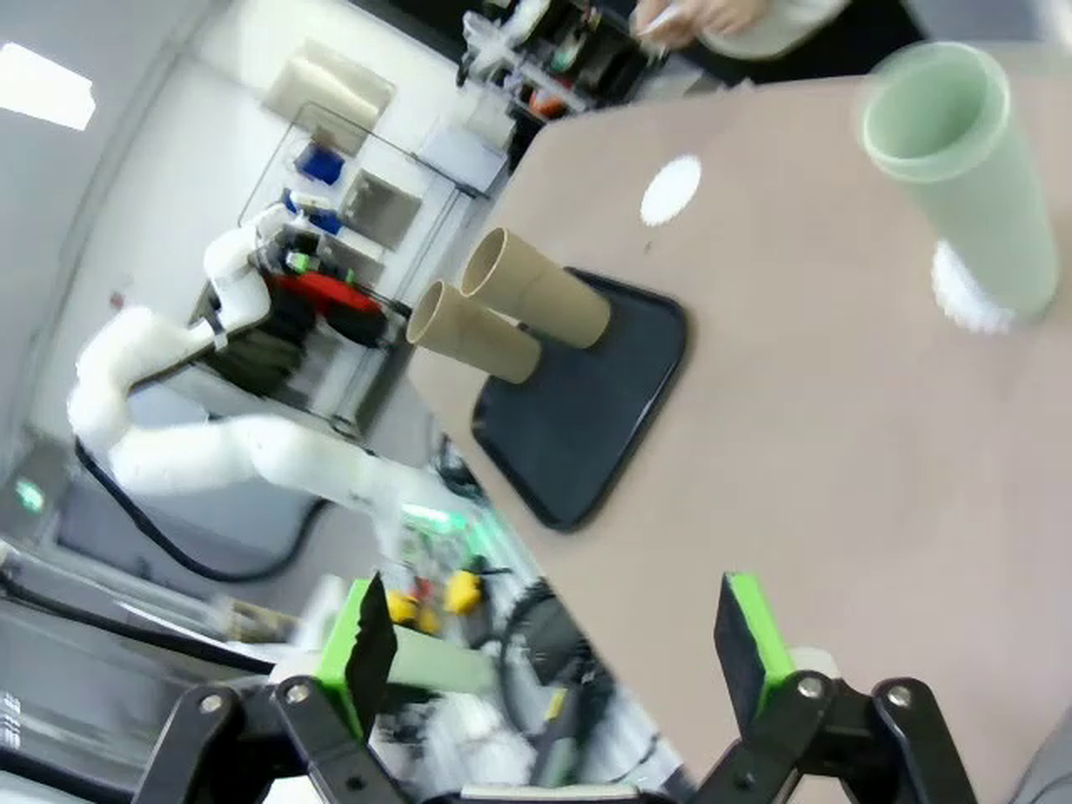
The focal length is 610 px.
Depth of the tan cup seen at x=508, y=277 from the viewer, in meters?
0.601 meters
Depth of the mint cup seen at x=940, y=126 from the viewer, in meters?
0.261 meters
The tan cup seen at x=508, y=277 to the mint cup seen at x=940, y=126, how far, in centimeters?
42.8 centimeters
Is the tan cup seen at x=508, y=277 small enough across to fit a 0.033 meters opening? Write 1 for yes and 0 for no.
0
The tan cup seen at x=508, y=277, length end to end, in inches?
6.6 inches
